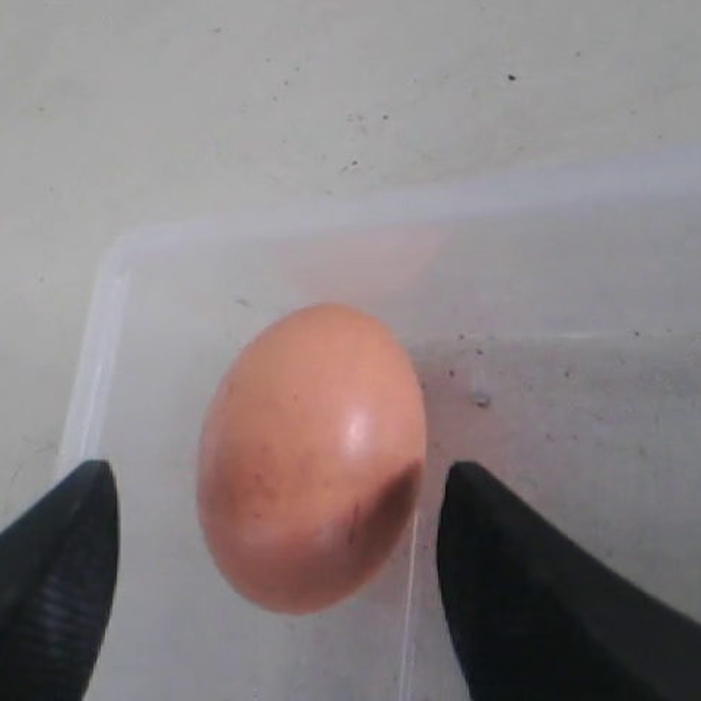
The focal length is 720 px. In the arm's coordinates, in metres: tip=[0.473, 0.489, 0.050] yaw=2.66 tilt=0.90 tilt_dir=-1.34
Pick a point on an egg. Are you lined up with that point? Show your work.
Egg: pixel (310, 457)
Going straight down, the gripper lands at: (282, 512)
Error right in the image ~ 0.006 m
Error up in the image ~ 0.009 m
Image right, in the arm's axes = (cos(yaw), sin(yaw)) = (cos(2.66), sin(2.66)) = (-0.886, 0.463)
Image up, in the arm's axes = (-sin(yaw), cos(yaw)) = (-0.463, -0.886)
Move = error right * image right + error up * image up = 0.006 * (-0.886, 0.463) + 0.009 * (-0.463, -0.886) = (-0.009, -0.005) m
Goal = tip + move = (0.473, 0.489) + (-0.009, -0.005) = (0.464, 0.484) m
Length of the move = sqrt((-0.009)**2 + (-0.005)**2) = 0.010 m
Lined up (within 0.02 m)? 0.010 < 0.02, so yes
